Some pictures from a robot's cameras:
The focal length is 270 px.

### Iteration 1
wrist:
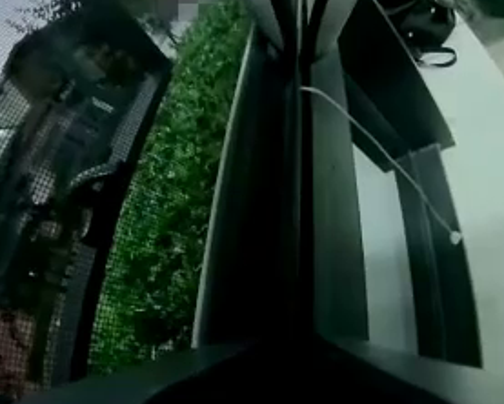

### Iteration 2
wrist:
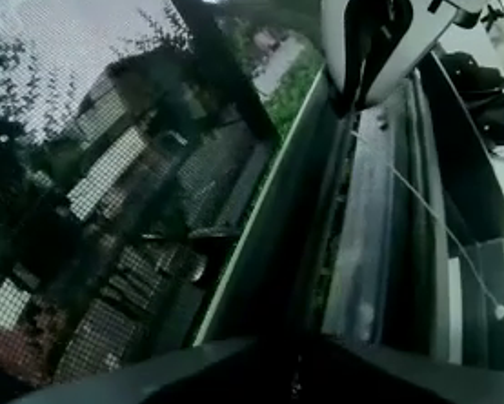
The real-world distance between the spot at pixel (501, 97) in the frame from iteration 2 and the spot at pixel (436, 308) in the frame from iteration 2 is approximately 108.0 centimetres.
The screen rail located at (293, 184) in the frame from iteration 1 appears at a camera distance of 13.5 centimetres.
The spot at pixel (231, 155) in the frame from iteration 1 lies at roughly 13.5 centimetres from the camera.
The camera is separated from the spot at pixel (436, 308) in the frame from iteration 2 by 17.5 centimetres.
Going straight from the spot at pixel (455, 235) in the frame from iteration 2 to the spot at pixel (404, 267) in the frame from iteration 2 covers 71.9 centimetres.
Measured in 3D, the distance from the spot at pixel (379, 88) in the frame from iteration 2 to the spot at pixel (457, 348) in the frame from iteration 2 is 80.1 centimetres.
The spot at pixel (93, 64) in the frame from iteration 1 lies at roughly 42.9 centimetres from the camera.
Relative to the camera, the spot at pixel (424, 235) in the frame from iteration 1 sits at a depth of 65.7 centimetres.
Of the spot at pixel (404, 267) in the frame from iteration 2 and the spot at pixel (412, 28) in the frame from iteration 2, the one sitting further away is the spot at pixel (404, 267) in the frame from iteration 2.
